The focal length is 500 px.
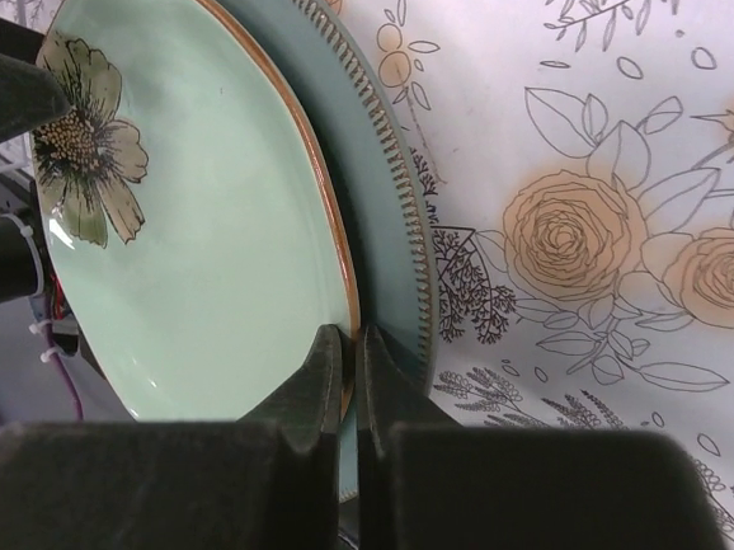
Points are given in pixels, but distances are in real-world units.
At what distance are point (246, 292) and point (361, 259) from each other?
74 millimetres

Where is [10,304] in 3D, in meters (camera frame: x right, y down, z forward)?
(-0.355, 0.029, 0.486)

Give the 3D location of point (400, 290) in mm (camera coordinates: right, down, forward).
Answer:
(9, 4, 134)

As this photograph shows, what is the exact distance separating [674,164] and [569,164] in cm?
2.6

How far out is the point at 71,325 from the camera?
394 millimetres

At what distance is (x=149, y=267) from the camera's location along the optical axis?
0.229 meters

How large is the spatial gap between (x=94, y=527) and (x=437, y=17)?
0.159 meters

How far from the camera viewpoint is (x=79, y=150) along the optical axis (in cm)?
22.3

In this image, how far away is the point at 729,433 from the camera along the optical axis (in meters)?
0.136

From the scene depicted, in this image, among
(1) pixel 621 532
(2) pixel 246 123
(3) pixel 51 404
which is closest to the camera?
(1) pixel 621 532

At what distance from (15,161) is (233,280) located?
0.297 m

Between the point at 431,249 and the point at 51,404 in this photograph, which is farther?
the point at 51,404

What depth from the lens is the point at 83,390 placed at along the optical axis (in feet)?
1.398

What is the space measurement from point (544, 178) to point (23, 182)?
403 millimetres

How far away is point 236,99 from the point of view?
0.526 ft

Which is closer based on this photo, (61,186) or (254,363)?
(254,363)

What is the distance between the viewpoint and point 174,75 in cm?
17.4

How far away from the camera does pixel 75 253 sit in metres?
0.250

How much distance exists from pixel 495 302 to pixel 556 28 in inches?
3.26

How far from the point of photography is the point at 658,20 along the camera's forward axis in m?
0.120

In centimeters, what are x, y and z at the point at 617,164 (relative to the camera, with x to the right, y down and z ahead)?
(6.7, -3.0, 13.4)

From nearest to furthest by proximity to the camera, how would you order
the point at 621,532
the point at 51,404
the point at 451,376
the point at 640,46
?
1. the point at 621,532
2. the point at 640,46
3. the point at 451,376
4. the point at 51,404

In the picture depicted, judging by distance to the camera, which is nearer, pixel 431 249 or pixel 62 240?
pixel 431 249
